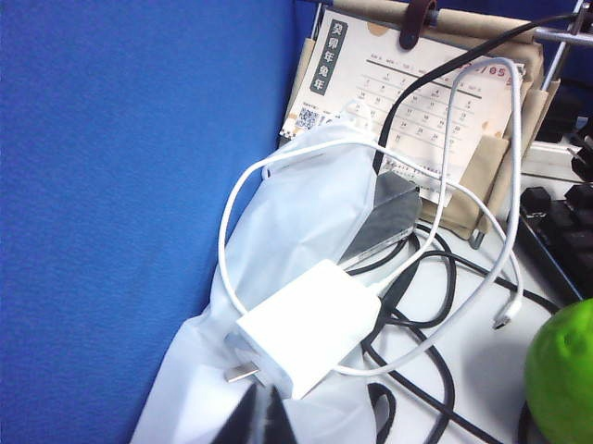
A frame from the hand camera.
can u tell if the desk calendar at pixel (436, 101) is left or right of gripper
right

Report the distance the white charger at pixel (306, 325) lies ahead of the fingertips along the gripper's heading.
approximately 9.5 cm

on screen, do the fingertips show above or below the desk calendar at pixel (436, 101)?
below

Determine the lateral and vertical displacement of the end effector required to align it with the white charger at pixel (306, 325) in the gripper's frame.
right 0.9 cm, then down 6.8 cm

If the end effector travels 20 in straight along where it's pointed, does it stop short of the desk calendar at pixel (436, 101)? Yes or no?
no

